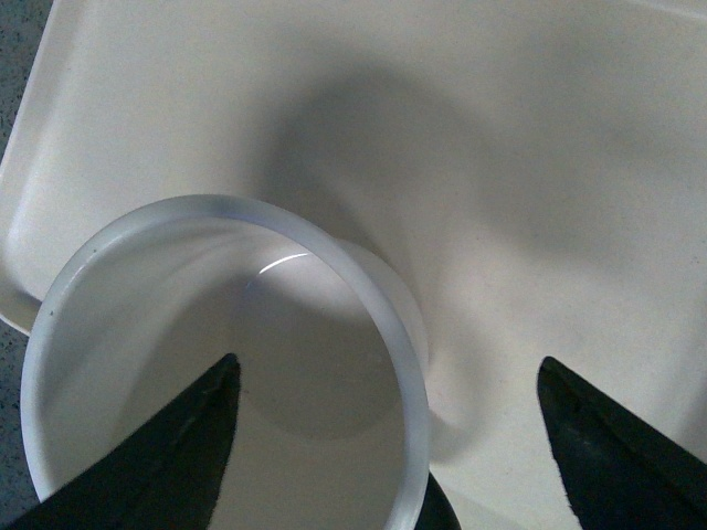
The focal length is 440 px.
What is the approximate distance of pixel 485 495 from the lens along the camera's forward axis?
0.510 ft

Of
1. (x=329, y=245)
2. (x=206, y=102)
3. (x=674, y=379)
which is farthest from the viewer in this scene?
(x=206, y=102)

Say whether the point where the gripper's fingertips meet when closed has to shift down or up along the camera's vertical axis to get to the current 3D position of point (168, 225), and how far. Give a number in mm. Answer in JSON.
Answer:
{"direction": "up", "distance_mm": 32}

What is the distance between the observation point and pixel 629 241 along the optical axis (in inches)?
5.83

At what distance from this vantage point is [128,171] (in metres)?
0.190

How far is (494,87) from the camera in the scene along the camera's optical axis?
15.9 cm

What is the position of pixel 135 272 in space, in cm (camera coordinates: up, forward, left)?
(0.0, 11.4, 5.7)

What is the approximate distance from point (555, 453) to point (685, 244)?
0.319 feet

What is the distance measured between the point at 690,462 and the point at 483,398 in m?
0.090

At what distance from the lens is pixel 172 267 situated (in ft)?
0.427

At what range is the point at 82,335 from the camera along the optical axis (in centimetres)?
10.7

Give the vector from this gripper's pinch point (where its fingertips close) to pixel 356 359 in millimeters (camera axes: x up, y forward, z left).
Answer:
(-11, 66, 7)

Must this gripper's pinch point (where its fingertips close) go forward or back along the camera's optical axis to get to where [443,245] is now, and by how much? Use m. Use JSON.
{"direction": "forward", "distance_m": 0.061}

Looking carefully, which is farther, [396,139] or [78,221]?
[78,221]

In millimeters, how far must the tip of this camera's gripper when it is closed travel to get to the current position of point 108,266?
69

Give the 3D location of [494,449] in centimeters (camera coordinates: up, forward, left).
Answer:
(-6.4, 15.5, -5.0)

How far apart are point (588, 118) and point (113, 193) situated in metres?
0.192

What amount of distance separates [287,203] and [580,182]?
0.107 meters

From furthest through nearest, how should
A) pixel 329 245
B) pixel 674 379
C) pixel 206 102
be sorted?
1. pixel 206 102
2. pixel 674 379
3. pixel 329 245

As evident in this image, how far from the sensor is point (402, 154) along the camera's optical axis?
0.165 m

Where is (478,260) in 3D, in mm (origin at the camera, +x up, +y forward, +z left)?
(4, 158, -45)

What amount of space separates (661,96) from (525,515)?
151 mm

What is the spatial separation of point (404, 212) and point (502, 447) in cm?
9.1

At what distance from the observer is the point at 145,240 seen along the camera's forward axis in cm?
10.1

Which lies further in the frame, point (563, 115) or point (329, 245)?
point (563, 115)

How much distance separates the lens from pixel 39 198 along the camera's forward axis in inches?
7.89
